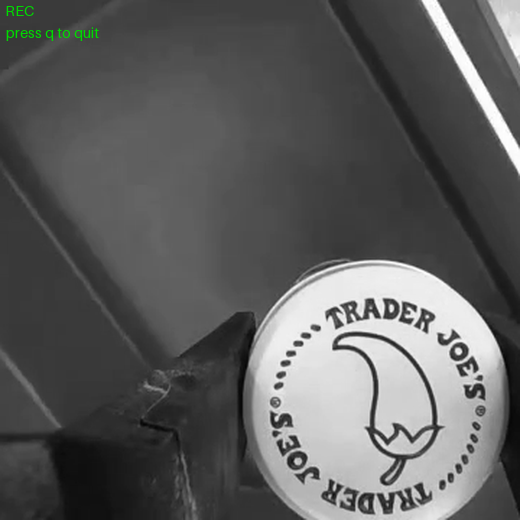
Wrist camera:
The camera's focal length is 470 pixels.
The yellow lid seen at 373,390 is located 3.0 centimeters from the end effector's fingertips.
